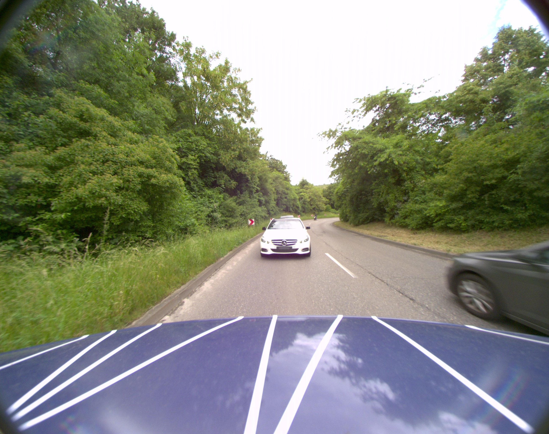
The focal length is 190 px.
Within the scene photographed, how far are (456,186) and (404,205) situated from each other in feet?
19.2

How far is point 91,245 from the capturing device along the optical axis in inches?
206

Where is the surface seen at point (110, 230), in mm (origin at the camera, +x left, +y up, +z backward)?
(4207, -281, -4920)

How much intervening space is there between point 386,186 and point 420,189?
1929mm

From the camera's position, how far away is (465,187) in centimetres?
727

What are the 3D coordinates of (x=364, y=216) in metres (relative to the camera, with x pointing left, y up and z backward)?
(-8.71, 0.26, -18.90)

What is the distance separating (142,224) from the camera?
6.18 m

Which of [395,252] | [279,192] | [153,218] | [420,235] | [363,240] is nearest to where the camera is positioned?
[153,218]

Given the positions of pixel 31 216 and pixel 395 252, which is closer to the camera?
pixel 31 216

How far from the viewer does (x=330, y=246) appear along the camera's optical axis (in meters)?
9.87

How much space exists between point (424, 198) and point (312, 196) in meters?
50.4

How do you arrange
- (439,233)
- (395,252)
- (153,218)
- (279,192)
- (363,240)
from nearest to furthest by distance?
(153,218) → (395,252) → (439,233) → (363,240) → (279,192)

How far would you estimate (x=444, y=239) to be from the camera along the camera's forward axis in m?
8.73

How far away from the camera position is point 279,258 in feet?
24.8

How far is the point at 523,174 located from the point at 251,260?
31.1ft

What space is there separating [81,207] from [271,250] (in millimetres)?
5098

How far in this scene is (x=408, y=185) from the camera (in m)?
12.1

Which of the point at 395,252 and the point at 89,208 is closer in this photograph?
the point at 89,208

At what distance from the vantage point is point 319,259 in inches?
285

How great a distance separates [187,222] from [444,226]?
12212mm

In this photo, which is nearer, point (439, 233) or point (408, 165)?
point (439, 233)

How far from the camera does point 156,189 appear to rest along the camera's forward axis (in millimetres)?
5517

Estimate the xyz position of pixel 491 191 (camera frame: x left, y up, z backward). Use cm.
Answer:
(-850, 110, -761)
